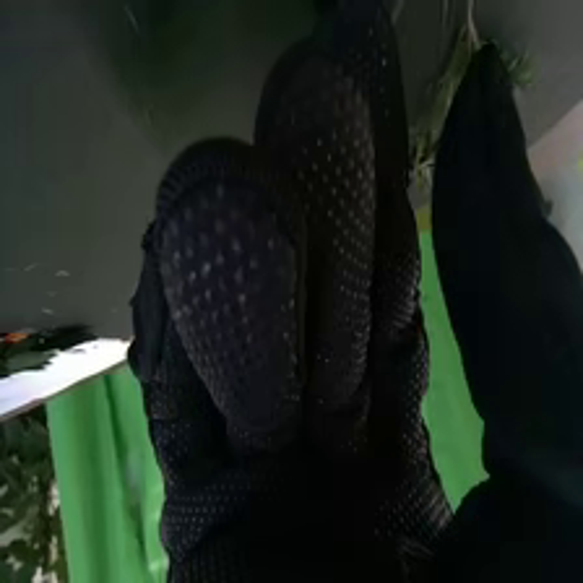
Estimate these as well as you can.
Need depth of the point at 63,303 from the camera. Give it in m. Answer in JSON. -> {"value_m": 0.19}
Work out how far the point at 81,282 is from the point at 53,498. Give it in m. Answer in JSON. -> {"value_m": 3.17}
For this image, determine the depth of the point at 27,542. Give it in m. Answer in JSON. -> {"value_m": 2.38}
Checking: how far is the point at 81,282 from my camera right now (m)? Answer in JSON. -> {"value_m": 0.17}
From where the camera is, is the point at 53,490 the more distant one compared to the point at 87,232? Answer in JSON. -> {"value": true}
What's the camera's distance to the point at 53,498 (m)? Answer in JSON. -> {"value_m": 2.48}
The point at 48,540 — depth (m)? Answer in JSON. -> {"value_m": 2.44}
